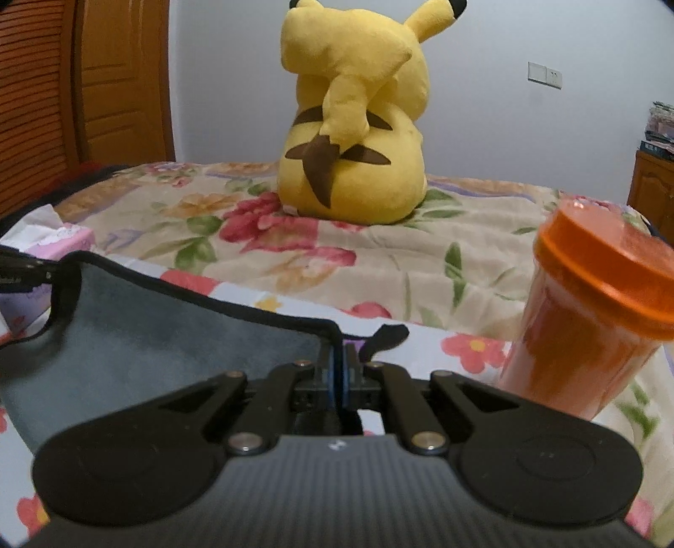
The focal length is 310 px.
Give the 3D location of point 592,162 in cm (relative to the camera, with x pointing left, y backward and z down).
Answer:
(-120.6, -104.7, -54.7)

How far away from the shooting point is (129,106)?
46.82 inches

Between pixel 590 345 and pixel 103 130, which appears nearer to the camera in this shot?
pixel 590 345

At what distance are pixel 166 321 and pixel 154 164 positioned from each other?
81.6 cm

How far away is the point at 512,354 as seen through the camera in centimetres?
13.6

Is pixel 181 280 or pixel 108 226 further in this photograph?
pixel 108 226

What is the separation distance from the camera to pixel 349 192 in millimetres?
418

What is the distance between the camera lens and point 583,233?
8.3 cm

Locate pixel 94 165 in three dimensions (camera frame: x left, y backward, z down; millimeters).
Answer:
(723, -663, -329)

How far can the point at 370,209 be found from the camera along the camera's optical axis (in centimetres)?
43.4

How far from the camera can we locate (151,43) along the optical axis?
112.7 centimetres

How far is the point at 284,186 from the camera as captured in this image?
456 mm

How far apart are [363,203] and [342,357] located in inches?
13.29

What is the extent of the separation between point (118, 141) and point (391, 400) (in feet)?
5.847

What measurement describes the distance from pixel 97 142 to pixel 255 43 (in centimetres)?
93.1

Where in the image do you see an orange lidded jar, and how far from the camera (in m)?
(590, 312), 0.080 m

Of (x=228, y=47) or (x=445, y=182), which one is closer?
(x=445, y=182)

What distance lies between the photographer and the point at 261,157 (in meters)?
1.540
